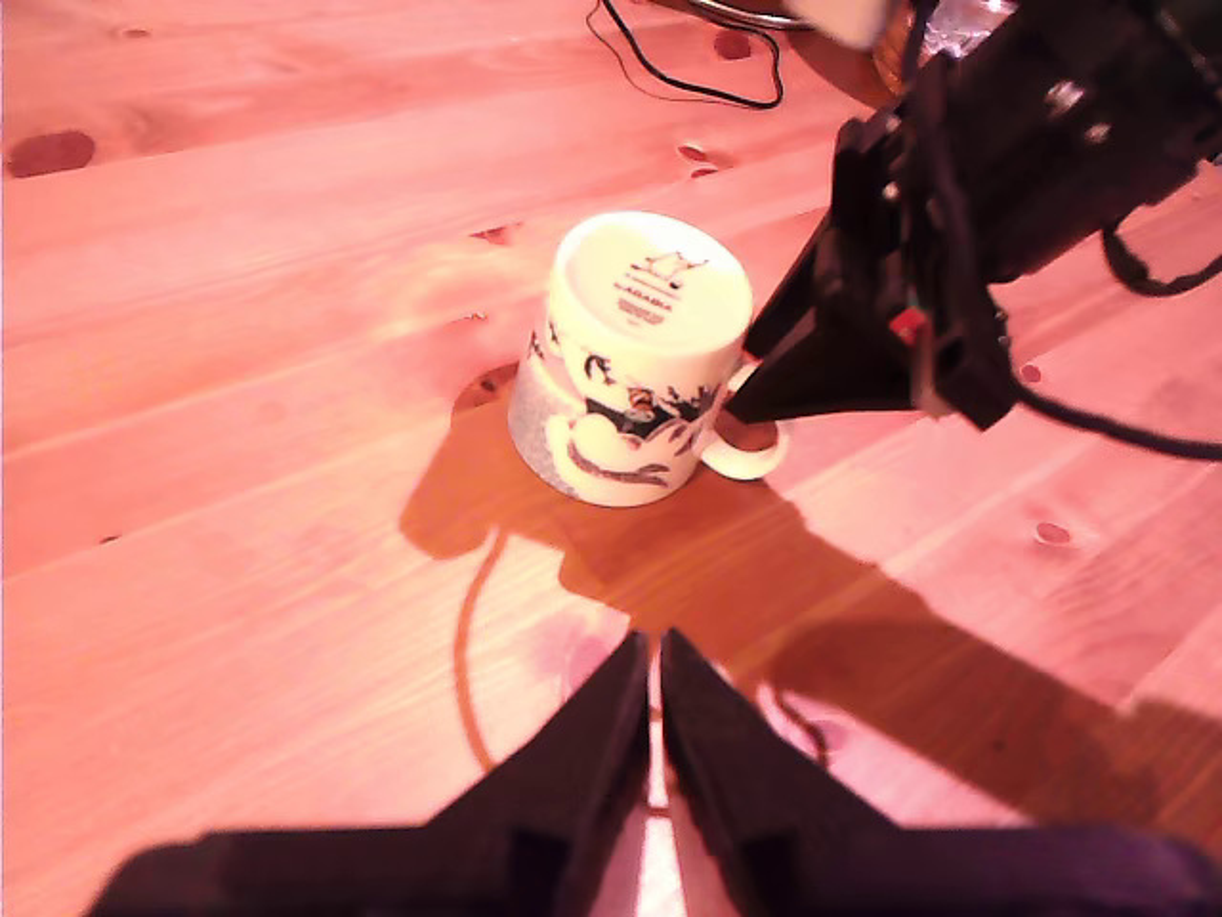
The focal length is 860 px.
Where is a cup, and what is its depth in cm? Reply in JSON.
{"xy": [629, 363], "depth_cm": 28.5}
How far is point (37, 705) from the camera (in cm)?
24.9
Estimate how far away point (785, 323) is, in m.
0.324
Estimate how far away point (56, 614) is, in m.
0.265
